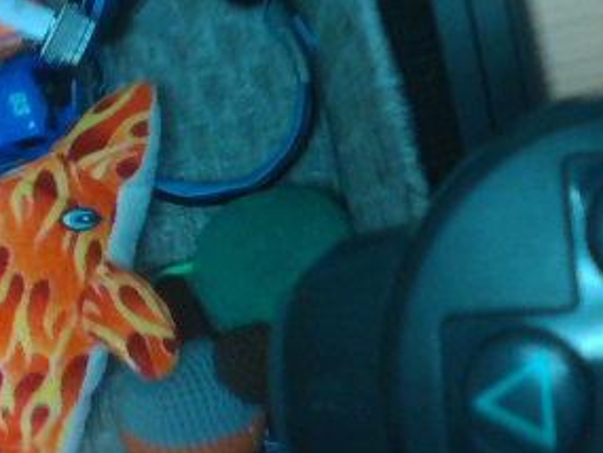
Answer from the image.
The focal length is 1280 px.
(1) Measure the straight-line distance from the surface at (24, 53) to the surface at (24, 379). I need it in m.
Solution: about 0.186 metres
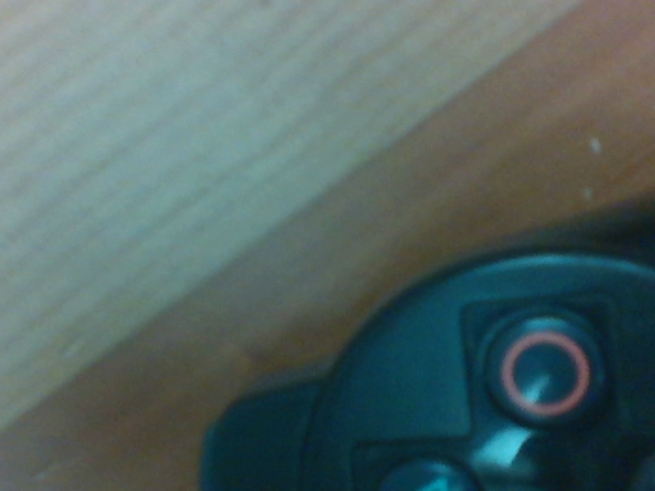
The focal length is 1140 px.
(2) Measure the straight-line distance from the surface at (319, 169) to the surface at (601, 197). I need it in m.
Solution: about 0.032 metres
